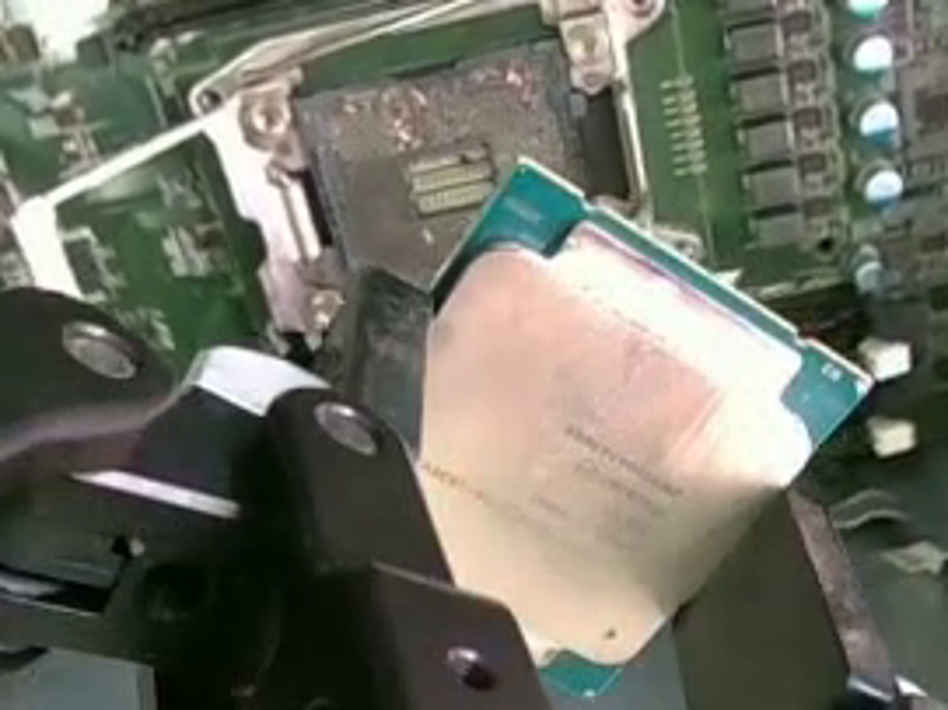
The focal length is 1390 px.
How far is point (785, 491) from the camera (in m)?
0.150
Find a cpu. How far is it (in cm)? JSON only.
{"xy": [606, 438], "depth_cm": 14.6}
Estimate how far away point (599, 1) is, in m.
0.285
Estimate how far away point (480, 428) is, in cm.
14.6
